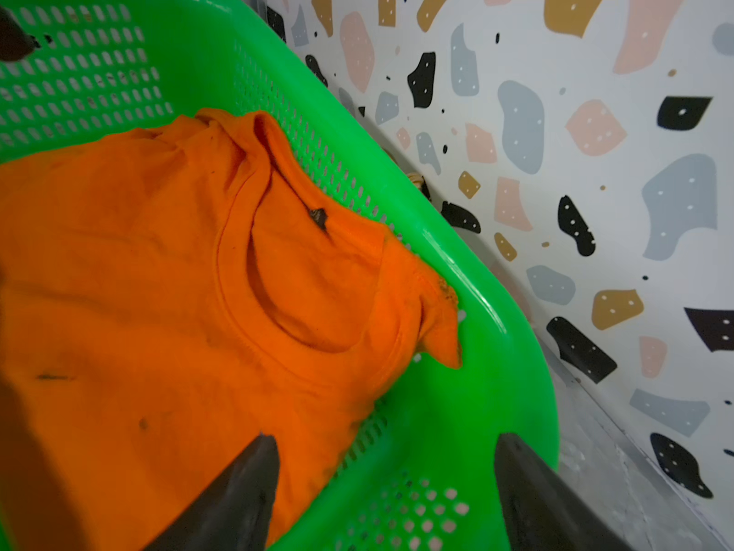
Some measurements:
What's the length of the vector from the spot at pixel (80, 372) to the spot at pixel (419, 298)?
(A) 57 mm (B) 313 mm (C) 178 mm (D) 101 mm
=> C
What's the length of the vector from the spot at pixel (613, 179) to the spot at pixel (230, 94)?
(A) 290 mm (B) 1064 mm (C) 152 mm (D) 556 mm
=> A
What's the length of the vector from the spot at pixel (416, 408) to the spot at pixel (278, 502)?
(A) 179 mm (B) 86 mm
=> B
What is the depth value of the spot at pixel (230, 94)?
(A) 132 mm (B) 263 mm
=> B
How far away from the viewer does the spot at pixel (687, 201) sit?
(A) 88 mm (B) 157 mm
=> B
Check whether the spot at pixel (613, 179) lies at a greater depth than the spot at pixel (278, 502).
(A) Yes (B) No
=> A
